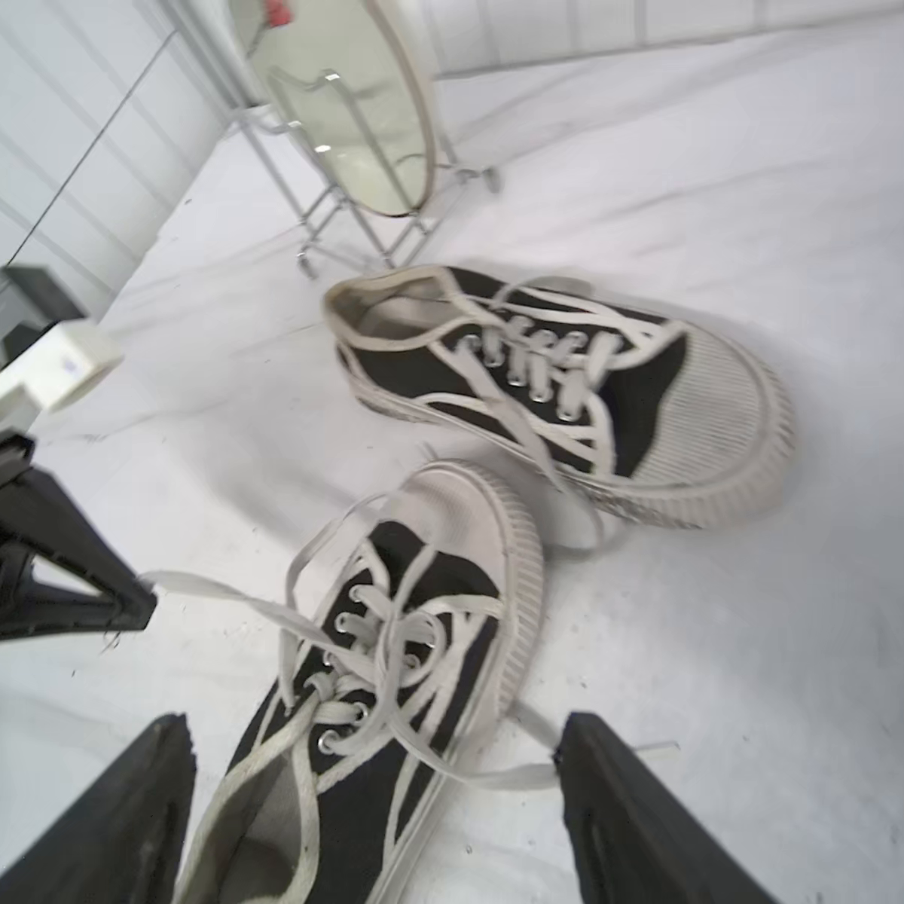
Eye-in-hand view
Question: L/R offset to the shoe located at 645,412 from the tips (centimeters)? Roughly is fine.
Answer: right by 12

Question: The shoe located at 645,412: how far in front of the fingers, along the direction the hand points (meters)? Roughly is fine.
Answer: 0.15

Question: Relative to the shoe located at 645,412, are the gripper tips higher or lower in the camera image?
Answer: lower

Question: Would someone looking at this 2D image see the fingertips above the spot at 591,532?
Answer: no

